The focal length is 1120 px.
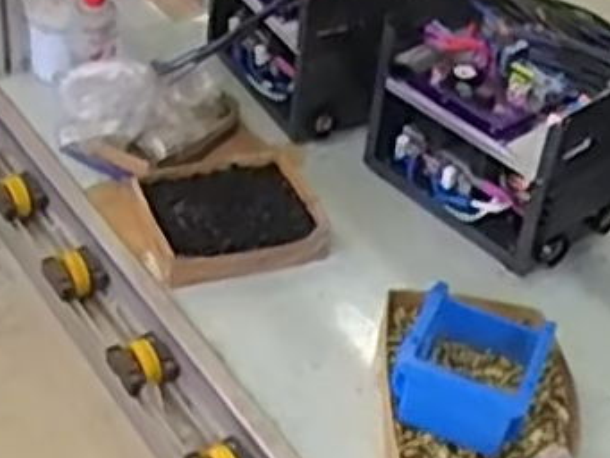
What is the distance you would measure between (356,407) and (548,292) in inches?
10.87

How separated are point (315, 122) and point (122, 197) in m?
0.25

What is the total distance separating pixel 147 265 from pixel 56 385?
14.7 cm

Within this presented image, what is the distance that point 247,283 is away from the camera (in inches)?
43.65

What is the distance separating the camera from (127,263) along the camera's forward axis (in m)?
1.13

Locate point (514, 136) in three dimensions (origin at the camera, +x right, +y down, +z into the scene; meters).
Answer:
(0.209, -0.093, 1.133)

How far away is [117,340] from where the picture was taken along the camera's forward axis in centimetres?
111.1

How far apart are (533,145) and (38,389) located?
0.54m

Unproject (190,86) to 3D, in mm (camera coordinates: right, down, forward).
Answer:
(-128, -159, 1234)

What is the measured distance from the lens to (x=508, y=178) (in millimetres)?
1178

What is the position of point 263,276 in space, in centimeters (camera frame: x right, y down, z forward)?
(-4.2, 4.7, 111.4)

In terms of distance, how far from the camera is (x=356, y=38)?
50.26 inches

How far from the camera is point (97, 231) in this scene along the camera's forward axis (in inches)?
46.55

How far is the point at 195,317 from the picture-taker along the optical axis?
1087 mm

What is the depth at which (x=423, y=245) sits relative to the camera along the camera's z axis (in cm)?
116.7

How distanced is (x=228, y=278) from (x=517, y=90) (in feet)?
1.18

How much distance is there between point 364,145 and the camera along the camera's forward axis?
4.318 feet
